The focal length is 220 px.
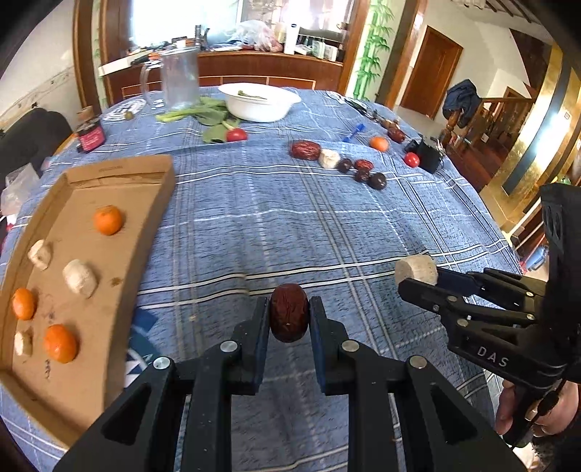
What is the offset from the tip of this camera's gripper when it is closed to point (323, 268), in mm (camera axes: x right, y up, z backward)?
(32, 12, -73)

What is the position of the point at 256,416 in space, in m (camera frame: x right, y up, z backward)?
(-0.023, -0.119, -0.120)

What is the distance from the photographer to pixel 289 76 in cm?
75.0

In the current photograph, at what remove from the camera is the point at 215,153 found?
0.931ft

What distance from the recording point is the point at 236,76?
2.361 ft

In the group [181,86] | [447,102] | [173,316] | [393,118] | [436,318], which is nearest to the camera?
[173,316]

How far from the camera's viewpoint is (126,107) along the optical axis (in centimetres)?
37.6

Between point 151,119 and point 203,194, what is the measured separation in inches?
11.92

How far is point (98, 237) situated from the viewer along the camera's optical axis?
0.178 m

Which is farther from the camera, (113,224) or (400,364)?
(113,224)

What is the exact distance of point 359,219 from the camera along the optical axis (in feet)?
0.815

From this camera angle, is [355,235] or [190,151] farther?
[190,151]

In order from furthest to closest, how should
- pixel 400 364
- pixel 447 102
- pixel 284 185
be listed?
pixel 447 102 > pixel 284 185 > pixel 400 364

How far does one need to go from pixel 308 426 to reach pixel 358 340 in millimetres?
81

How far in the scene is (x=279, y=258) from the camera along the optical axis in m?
0.203

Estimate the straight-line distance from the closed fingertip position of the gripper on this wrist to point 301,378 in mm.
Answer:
65

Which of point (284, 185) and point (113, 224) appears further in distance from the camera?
point (284, 185)

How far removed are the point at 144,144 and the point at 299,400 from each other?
40.4 centimetres

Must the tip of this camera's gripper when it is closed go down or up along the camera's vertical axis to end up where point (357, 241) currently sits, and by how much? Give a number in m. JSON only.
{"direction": "up", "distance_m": 0.038}

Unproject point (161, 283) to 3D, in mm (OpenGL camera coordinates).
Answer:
(-112, -34, -169)

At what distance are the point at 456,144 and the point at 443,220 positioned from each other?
10.242ft

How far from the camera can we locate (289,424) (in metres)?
0.119

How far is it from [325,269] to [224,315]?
0.098 metres

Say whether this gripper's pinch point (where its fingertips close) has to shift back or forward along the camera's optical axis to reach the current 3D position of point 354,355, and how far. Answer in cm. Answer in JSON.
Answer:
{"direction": "back", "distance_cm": 6.1}

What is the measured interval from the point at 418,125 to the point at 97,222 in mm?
4133

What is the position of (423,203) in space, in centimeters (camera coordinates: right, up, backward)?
(20.1, 6.2, -28.8)

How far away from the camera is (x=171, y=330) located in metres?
0.148
